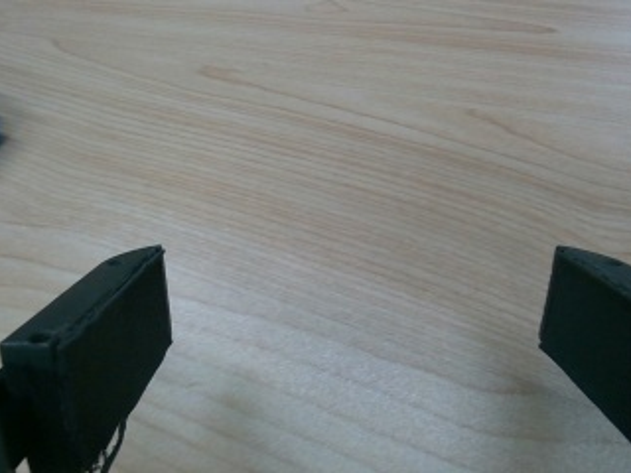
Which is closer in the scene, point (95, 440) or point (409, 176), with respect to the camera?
point (95, 440)

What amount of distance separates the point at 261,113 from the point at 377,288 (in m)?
0.09

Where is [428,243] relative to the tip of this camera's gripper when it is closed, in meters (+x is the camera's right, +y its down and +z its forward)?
(0.026, -0.004, 0.021)

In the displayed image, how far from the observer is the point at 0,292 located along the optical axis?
0.464 feet

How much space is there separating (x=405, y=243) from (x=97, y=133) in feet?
0.44

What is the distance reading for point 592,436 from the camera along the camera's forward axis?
3.96 inches

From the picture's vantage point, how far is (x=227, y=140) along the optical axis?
0.547 feet

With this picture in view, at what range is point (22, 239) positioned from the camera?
152mm

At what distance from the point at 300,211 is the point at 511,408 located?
0.08 metres

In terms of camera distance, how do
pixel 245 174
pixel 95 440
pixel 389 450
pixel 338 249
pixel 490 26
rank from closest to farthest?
pixel 95 440 < pixel 389 450 < pixel 338 249 < pixel 245 174 < pixel 490 26

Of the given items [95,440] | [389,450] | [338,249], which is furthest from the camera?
[338,249]

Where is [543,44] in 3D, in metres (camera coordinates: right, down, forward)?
(0.094, -0.080, 0.176)

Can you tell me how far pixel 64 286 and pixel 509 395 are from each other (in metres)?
0.14

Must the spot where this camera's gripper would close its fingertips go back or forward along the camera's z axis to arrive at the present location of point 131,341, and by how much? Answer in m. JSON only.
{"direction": "back", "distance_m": 0.036}

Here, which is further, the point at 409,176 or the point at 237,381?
the point at 409,176

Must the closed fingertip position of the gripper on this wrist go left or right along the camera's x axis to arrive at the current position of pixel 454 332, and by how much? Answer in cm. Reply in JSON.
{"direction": "right", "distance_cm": 2.9}

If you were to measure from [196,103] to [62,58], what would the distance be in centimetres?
8.7

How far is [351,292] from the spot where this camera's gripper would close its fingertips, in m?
0.02

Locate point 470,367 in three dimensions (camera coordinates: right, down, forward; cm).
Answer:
(4.1, 3.4, 11.2)

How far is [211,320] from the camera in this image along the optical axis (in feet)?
0.42

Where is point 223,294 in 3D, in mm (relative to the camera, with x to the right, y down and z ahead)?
(-28, 18, 132)

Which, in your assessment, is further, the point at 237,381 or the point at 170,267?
the point at 170,267

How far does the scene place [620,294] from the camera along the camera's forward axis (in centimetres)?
7.1

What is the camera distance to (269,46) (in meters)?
0.20

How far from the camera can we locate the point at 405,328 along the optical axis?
120 millimetres

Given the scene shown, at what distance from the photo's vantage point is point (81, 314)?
6.5 centimetres
